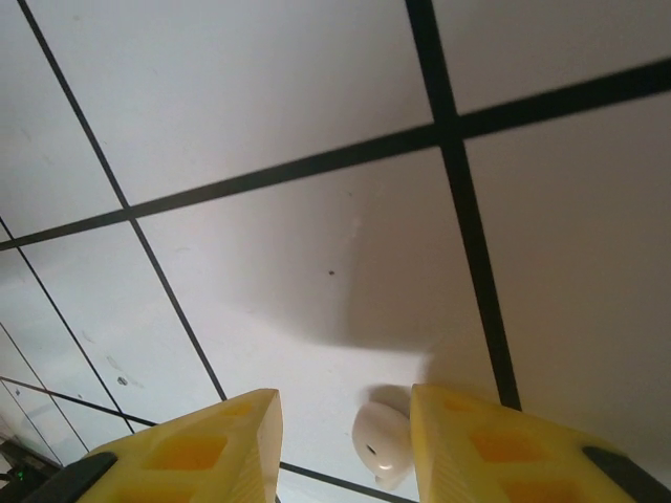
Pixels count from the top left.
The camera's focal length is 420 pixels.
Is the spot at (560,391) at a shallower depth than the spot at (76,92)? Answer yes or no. Yes
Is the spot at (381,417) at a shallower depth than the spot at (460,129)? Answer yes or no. No
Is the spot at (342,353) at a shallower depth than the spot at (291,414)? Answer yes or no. Yes
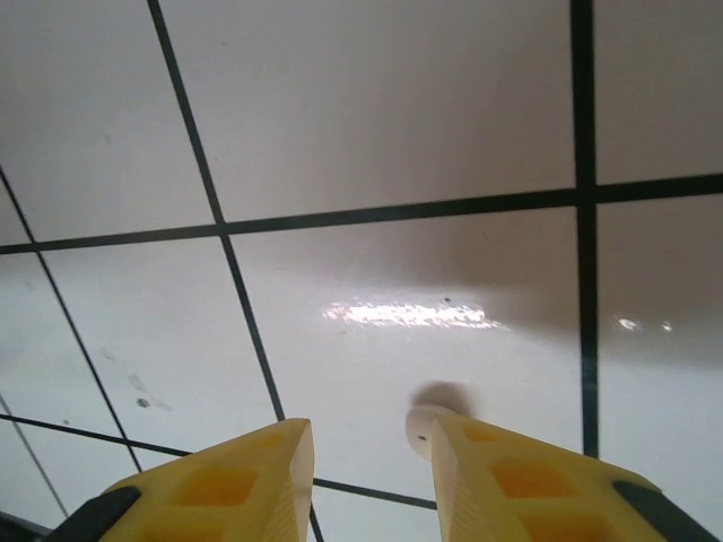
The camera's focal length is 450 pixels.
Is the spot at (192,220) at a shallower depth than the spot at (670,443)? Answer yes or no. No
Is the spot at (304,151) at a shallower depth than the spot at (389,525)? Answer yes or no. Yes
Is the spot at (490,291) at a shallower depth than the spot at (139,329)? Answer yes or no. Yes
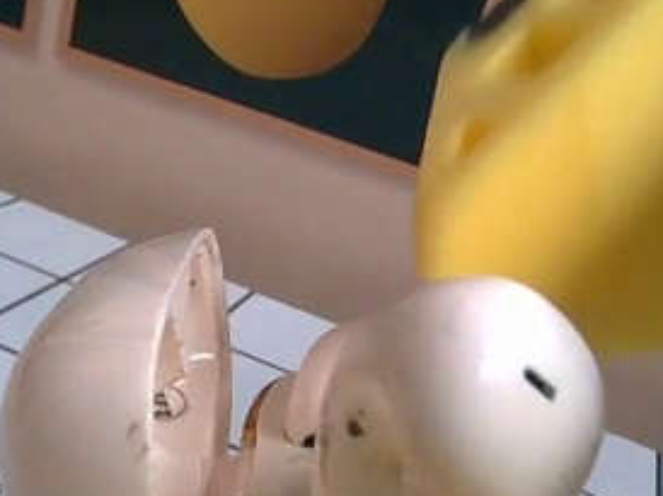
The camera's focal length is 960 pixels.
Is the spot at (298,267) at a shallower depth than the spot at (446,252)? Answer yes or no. No
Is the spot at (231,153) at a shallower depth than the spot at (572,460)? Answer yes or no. No
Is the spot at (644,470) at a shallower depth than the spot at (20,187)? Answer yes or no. Yes
